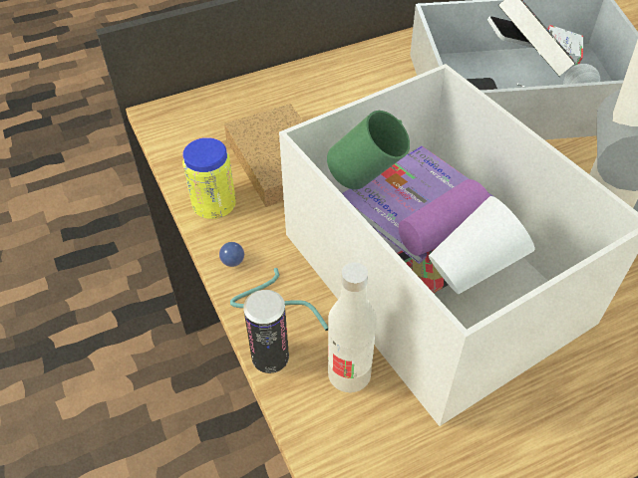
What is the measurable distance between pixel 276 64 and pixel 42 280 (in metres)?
1.145

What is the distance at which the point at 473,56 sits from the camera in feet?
4.674

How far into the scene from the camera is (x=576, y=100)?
1187 millimetres

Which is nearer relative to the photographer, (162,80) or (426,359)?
(426,359)

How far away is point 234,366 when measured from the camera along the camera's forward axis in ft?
6.189

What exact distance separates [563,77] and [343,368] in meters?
0.855

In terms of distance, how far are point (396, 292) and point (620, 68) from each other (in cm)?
82.4

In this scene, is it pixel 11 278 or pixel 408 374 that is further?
pixel 11 278

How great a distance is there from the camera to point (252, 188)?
46.25 inches

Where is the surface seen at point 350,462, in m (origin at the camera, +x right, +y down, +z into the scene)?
(0.040, 0.286, 0.852)

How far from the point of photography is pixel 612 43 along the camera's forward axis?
1.352m

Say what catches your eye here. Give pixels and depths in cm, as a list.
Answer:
- can [267, 331]: 84.9 cm
- book [537, 35]: 118.6 cm

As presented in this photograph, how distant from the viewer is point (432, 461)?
852mm

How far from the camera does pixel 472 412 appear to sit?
89.5cm

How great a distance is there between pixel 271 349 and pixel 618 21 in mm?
979

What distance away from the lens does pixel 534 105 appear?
46.67 inches

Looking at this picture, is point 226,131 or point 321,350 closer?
point 321,350

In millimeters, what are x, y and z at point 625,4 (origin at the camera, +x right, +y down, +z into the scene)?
(717, -549, 1560)
